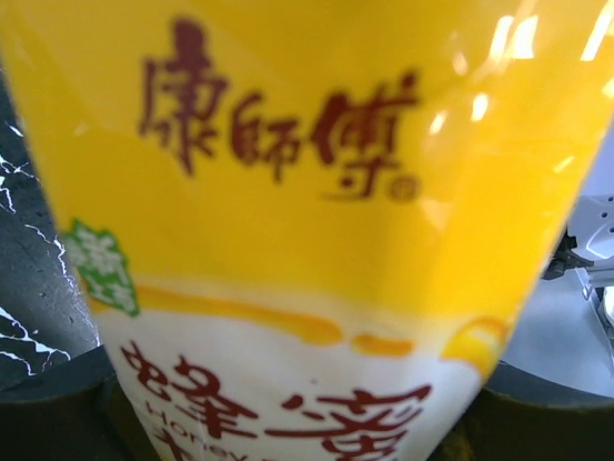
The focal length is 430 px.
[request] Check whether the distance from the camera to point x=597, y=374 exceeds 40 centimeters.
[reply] Yes
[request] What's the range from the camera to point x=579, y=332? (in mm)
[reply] 778 millimeters
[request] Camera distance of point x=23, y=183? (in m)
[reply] 0.304 meters
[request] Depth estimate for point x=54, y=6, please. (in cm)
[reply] 4.4 centimeters
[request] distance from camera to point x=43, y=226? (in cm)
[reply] 30.7 centimeters
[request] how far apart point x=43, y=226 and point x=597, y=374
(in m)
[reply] 0.917 meters
